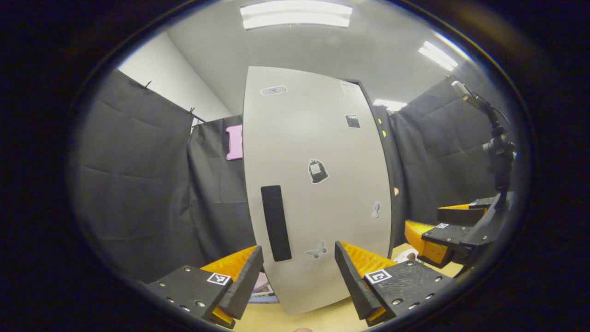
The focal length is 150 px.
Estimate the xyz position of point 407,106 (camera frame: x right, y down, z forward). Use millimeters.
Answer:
(1157, -713, 1067)

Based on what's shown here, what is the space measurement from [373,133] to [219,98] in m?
3.015

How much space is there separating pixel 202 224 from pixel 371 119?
4.002ft

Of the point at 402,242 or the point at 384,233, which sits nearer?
the point at 384,233

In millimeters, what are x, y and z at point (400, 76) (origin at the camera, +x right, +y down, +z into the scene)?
(1750, -1724, 1500)

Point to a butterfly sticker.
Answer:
[317,252]

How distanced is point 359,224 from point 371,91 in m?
2.815

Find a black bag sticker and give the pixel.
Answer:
(317, 171)

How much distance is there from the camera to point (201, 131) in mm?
1103

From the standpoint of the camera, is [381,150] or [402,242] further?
[402,242]

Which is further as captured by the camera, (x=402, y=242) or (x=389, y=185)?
(x=402, y=242)

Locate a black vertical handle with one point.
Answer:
(276, 222)

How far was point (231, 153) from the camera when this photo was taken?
107.4cm

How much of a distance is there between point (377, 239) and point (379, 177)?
0.196m

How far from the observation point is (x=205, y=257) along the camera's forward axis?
77.1cm

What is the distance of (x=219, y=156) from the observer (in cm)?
104.7

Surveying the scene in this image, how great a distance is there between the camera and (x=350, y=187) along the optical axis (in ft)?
1.046

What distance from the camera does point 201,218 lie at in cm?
86.9

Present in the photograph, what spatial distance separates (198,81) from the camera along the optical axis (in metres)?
1.598

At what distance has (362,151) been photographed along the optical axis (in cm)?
35.4
